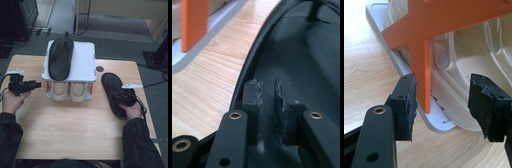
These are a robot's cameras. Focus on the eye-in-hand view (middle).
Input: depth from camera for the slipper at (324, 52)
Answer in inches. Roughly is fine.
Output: Approx. 6 in
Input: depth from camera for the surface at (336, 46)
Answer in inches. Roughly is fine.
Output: Approx. 6 in
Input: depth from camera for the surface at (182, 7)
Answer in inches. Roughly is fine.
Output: Approx. 6 in
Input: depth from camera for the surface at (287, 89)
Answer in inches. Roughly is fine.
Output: Approx. 3 in
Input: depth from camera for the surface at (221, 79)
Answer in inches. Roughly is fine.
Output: Approx. 6 in
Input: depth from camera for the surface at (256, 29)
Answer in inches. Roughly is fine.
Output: Approx. 8 in
